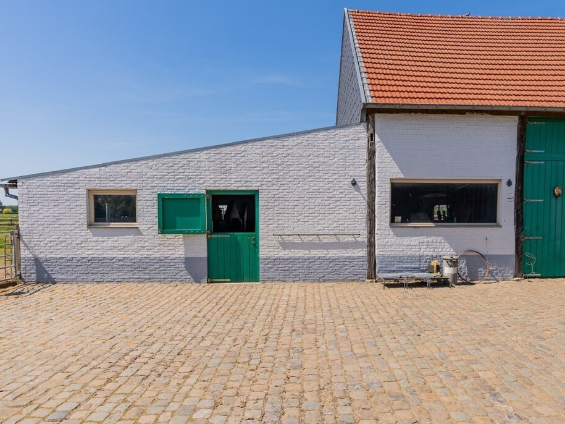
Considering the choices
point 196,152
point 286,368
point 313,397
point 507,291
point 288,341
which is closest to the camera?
point 313,397

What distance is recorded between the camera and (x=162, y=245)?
8449 millimetres

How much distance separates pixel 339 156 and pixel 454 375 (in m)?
5.21

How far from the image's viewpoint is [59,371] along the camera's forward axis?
4247 millimetres

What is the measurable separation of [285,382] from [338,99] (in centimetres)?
1132

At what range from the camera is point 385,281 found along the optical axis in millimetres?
7805

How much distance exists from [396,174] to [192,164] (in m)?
4.66

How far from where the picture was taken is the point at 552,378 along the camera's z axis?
3.56 metres

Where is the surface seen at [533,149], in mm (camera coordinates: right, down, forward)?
(5821, -1438, 7619)

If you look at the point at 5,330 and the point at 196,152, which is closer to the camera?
the point at 5,330

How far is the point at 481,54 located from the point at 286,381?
9.36m

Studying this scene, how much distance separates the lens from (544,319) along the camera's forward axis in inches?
207

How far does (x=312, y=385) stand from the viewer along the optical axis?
12.0ft

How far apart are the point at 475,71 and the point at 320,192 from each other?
4988 millimetres

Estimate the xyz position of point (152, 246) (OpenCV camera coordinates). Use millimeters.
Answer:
(-2905, 758, 8447)

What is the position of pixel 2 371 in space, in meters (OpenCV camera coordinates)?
(-3.05, 1.72, 4.34)

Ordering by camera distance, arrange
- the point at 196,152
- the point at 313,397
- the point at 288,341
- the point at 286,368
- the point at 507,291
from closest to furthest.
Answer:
the point at 313,397
the point at 286,368
the point at 288,341
the point at 507,291
the point at 196,152

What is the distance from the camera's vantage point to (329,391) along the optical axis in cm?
354

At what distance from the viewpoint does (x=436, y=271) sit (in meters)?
7.74

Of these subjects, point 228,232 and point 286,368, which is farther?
point 228,232

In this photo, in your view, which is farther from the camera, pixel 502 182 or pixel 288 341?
pixel 502 182

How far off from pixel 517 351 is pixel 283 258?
4970mm

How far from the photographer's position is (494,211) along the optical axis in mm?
7936
